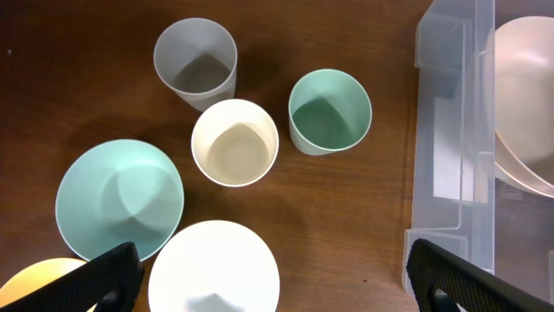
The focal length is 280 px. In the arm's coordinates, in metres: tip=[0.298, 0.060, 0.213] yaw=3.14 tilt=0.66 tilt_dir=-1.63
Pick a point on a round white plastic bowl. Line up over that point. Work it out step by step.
Round white plastic bowl: pixel (213, 270)
Spot straight below the gripper: (268, 228)
Offset right in the picture ≈ -0.058 m
Offset up in the picture ≈ -0.044 m
Picture right, in the arm's axes = (cos(yaw), sin(yaw)) = (cos(3.14), sin(3.14)) = (-1.000, 0.002)
Picture up, in the arm's axes = (-sin(yaw), cos(yaw)) = (-0.002, -1.000)
Move = offset right × picture right + offset up × picture up = -0.058 × (-1.000, 0.002) + (-0.044) × (-0.002, -1.000) = (0.058, 0.044) m
Goal = tip + move = (0.298, 0.060) + (0.058, 0.044) = (0.356, 0.104) m
Distance to move = √(0.058² + 0.044²) = 0.073 m
Lined up already (within 0.02 m)? 0.073 ≥ 0.02, so no
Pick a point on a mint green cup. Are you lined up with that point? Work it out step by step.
Mint green cup: pixel (330, 110)
Spot straight below the gripper: (268, 228)
Offset right in the picture ≈ 0.069 m
Offset up in the picture ≈ 0.133 m
Picture right, in the arm's axes = (cos(yaw), sin(yaw)) = (cos(3.14), sin(3.14)) = (-1.000, 0.002)
Picture up, in the arm's axes = (-sin(yaw), cos(yaw)) = (-0.002, -1.000)
Move = offset right × picture right + offset up × picture up = 0.069 × (-1.000, 0.002) + 0.133 × (-0.002, -1.000) = (-0.069, -0.133) m
Goal = tip + move = (0.298, 0.060) + (-0.069, -0.133) = (0.229, -0.073) m
Distance to move = √((-0.069)² + (-0.133)²) = 0.150 m
Lined up (within 0.02 m)? 0.150 ≥ 0.02, so no
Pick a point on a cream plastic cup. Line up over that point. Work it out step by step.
Cream plastic cup: pixel (234, 141)
Spot straight below the gripper: (268, 228)
Offset right in the picture ≈ -0.041 m
Offset up in the picture ≈ 0.097 m
Picture right, in the arm's axes = (cos(yaw), sin(yaw)) = (cos(3.14), sin(3.14)) = (-1.000, 0.002)
Picture up, in the arm's axes = (-sin(yaw), cos(yaw)) = (-0.002, -1.000)
Move = offset right × picture right + offset up × picture up = -0.041 × (-1.000, 0.002) + 0.097 × (-0.002, -1.000) = (0.041, -0.097) m
Goal = tip + move = (0.298, 0.060) + (0.041, -0.097) = (0.339, -0.037) m
Distance to move = √(0.041² + (-0.097)²) = 0.105 m
Lined up already (within 0.02 m)? 0.105 ≥ 0.02, so no
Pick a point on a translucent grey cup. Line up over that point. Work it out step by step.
Translucent grey cup: pixel (195, 63)
Spot straight below the gripper: (268, 228)
Offset right in the picture ≈ -0.085 m
Offset up in the picture ≈ 0.180 m
Picture right, in the arm's axes = (cos(yaw), sin(yaw)) = (cos(3.14), sin(3.14)) = (-1.000, 0.002)
Picture up, in the arm's axes = (-sin(yaw), cos(yaw)) = (-0.002, -1.000)
Move = offset right × picture right + offset up × picture up = -0.085 × (-1.000, 0.002) + 0.180 × (-0.002, -1.000) = (0.085, -0.180) m
Goal = tip + move = (0.298, 0.060) + (0.085, -0.180) = (0.383, -0.120) m
Distance to move = √(0.085² + (-0.180)²) = 0.199 m
Lined up already (within 0.02 m)? 0.199 ≥ 0.02, so no
